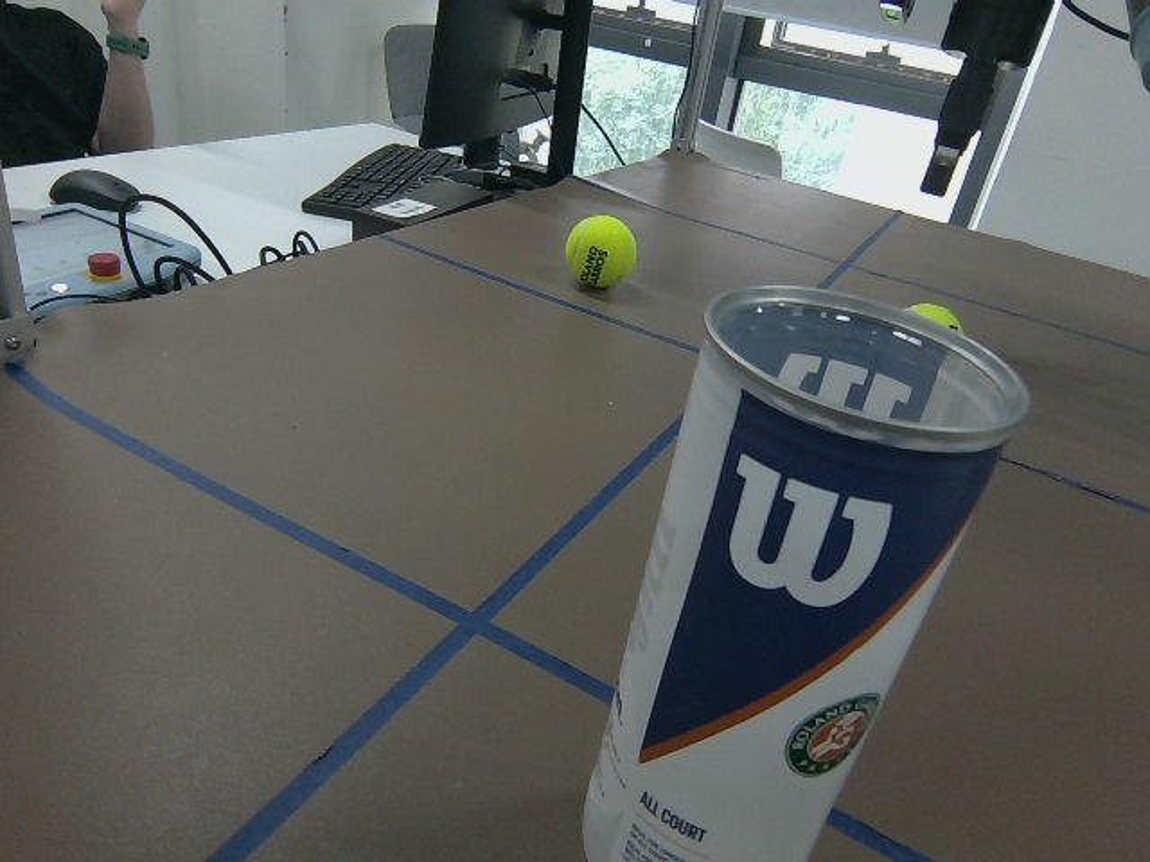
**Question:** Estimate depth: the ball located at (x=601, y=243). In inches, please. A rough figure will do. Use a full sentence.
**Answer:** In camera coordinates, the ball located at (x=601, y=243) has a depth of 31 in.

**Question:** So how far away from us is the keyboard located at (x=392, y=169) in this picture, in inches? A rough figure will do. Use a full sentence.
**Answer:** The distance from the camera to the keyboard located at (x=392, y=169) is 55 in.

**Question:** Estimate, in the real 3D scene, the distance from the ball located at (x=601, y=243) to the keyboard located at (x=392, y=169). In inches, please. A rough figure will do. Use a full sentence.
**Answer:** The keyboard located at (x=392, y=169) lies at a distance from the ball located at (x=601, y=243) of about 29 in.

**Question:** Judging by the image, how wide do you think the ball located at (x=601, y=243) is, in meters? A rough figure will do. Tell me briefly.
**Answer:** The ball located at (x=601, y=243) measures 0.06 m across.

